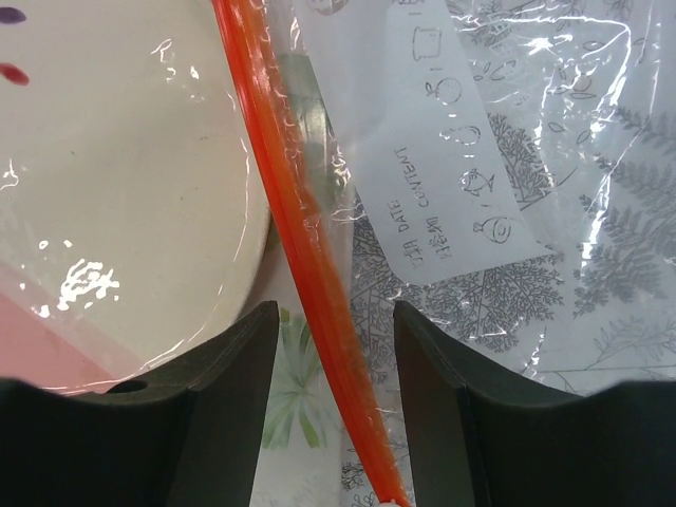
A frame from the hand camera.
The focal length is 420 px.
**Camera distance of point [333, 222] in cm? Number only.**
17.1

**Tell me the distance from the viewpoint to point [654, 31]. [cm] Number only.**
16.1

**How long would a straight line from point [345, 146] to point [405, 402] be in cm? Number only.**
9.9

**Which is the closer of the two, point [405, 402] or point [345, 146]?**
point [405, 402]

